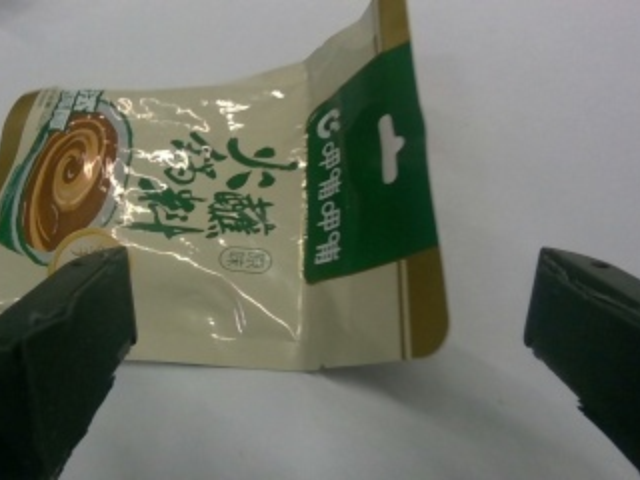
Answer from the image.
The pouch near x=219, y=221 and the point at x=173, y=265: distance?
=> Estimated: 2.2 centimetres.
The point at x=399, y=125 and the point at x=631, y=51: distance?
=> Estimated: 12.3 centimetres.
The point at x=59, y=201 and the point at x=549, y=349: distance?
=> Estimated: 15.5 centimetres.
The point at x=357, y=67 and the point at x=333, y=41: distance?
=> Estimated: 2.8 centimetres.
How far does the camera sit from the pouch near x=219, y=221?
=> About 15.1 centimetres.
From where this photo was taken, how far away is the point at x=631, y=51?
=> It's roughly 18.6 centimetres from the lens.
